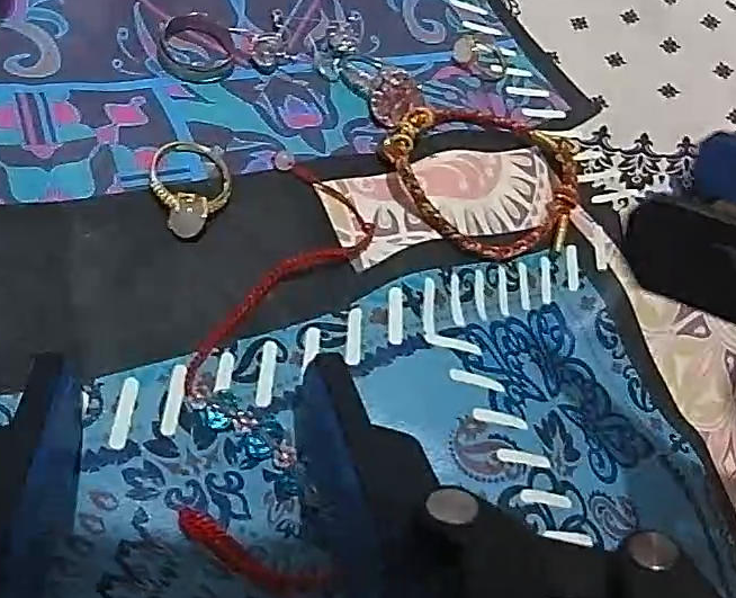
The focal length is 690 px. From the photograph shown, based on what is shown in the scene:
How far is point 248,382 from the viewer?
0.448 ft

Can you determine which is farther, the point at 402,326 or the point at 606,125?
the point at 606,125

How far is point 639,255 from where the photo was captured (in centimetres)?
13.3

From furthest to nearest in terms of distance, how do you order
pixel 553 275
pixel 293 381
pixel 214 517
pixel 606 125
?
pixel 606 125
pixel 553 275
pixel 293 381
pixel 214 517

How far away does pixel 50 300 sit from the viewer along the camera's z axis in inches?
4.92

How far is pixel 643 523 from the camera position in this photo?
15.0cm

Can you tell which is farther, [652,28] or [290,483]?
[652,28]

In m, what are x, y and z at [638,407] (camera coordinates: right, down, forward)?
(0.075, 0.031, 0.178)

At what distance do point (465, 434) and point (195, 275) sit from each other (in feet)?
0.216

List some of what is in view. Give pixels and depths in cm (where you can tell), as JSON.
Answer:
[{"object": "pale stone", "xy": [190, 196], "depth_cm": 14.9}, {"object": "silver band ring", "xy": [196, 43]}]

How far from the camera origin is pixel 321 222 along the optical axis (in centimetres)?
16.2

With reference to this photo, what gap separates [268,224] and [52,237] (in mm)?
49

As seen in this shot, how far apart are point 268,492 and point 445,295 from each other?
0.063 metres

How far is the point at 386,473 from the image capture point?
0.092 metres

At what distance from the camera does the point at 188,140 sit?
15.8 cm

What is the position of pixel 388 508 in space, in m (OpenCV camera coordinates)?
(0.004, 0.027, 0.086)

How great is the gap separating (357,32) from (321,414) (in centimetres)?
14.1

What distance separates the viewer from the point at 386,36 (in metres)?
0.212
